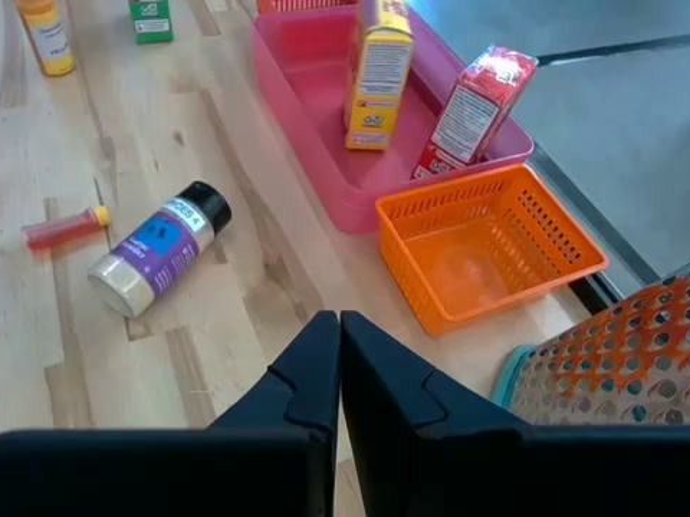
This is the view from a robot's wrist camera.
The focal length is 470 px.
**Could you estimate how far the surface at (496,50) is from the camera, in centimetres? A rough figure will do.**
~38 centimeters

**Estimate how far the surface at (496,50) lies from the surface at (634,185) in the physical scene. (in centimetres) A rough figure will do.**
~184 centimeters

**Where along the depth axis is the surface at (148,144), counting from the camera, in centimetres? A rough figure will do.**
~43 centimeters

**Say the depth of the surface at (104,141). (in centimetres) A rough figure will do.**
~42 centimeters

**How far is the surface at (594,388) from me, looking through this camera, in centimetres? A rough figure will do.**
~26 centimeters

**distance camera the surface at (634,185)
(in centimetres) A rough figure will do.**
~192 centimeters

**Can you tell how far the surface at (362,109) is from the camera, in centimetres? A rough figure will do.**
~43 centimeters

